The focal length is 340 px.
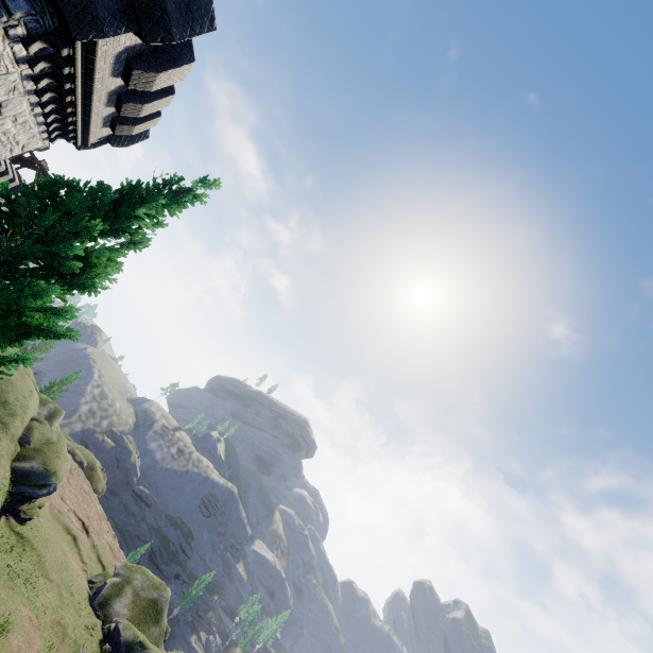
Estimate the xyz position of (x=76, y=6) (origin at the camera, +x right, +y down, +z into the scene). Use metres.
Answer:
(-4.97, -6.33, 6.75)

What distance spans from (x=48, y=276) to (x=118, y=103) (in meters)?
8.96

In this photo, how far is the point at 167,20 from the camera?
7.62 metres

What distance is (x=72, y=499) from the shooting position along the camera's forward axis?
48.8 meters

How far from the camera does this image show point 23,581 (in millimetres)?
24699

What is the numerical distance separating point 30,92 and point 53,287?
858 cm

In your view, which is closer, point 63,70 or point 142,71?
point 63,70

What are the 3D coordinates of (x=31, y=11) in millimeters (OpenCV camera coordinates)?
(-5867, -6237, 6725)

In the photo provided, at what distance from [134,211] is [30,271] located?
1.98m

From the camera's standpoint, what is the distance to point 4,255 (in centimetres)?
517

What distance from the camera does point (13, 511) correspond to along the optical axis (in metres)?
30.7

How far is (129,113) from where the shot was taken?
39.5 feet

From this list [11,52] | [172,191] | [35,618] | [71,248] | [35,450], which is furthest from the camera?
[35,450]

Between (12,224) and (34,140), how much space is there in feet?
38.1

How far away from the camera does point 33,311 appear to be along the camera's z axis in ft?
17.4

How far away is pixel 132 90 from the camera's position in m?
11.2

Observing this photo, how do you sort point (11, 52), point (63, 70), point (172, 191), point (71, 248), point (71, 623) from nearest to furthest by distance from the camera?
1. point (71, 248)
2. point (172, 191)
3. point (11, 52)
4. point (63, 70)
5. point (71, 623)

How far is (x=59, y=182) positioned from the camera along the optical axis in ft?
17.9

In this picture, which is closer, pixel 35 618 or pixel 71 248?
pixel 71 248

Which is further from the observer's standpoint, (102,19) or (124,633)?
(124,633)

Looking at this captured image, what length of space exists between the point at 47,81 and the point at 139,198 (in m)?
6.28

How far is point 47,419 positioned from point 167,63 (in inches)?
1907

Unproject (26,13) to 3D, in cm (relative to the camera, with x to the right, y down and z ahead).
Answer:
(-595, -617, 670)
